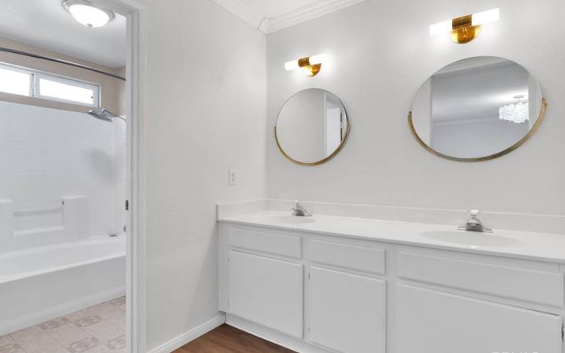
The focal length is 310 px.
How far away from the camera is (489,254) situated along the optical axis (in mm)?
1385

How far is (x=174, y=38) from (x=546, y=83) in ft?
7.24

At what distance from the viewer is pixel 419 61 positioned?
82.4 inches

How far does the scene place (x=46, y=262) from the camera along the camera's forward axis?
2983mm

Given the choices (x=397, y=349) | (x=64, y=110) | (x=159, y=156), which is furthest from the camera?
(x=64, y=110)

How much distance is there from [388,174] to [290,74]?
1.19m

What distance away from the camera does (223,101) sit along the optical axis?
2.36 metres

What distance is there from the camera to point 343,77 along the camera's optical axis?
2.41 m

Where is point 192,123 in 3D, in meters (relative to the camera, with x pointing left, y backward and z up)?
(0.62, -2.12, 0.37)

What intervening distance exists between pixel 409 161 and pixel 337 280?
943 millimetres

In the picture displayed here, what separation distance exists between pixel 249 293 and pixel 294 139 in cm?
126

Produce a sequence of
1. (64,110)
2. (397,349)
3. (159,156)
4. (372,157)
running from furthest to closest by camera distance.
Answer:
(64,110), (372,157), (159,156), (397,349)

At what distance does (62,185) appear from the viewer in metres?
3.22

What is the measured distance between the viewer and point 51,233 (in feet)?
10.2

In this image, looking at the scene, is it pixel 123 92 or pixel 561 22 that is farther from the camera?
pixel 123 92

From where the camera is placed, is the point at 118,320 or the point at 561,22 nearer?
the point at 561,22

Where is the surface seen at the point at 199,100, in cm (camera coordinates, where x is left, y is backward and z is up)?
(59, -217, 53)

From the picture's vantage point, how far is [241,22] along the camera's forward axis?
251 cm

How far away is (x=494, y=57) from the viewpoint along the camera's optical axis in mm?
1876

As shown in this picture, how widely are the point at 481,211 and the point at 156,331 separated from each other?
2.09 meters

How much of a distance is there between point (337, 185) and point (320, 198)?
0.19 meters

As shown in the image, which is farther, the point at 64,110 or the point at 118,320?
the point at 64,110

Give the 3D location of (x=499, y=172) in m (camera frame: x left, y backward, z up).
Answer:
(-1.26, -1.87, 0.02)
